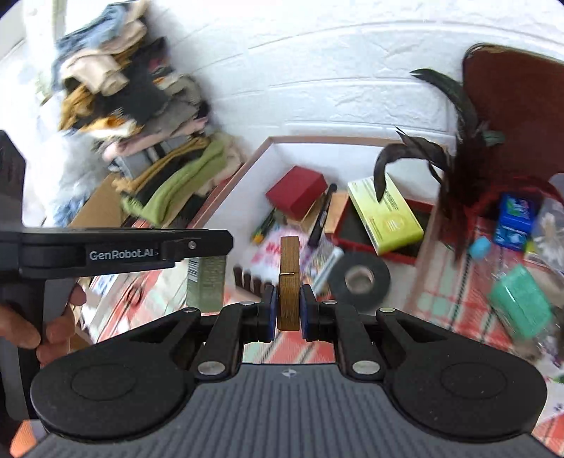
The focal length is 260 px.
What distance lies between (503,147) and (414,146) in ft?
0.401

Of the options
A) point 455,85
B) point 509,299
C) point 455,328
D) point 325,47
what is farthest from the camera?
point 325,47

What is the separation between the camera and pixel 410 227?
1.038 ft

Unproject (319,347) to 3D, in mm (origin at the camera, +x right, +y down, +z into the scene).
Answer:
(39, 152, 314)

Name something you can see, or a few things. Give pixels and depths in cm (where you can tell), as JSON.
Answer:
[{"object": "red box", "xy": [295, 189], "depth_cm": 42.6}, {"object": "yellow-green box", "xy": [385, 215], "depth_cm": 33.6}, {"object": "green packet", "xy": [522, 305]}, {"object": "blue packet", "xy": [515, 218], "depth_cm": 24.4}, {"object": "wooden clothespin", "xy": [288, 282], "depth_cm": 13.9}, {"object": "container", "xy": [300, 148], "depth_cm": 43.6}]

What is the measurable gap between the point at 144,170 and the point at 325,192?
1.255 feet

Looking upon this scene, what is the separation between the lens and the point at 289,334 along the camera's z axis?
340 mm

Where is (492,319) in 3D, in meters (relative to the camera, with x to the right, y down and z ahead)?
(0.245, 0.109, 0.236)

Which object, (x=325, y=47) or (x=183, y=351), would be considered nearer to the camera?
(x=183, y=351)

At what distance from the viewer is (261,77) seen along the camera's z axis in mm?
394

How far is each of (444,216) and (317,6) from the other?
0.301 meters

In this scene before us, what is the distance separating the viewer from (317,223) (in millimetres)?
407

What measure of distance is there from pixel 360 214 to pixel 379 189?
71mm

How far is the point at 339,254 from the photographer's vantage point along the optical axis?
34.7cm

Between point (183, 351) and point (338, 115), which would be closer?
point (183, 351)

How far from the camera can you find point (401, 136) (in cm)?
25.6

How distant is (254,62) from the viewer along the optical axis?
1.218 ft

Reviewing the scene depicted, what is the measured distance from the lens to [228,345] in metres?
0.066
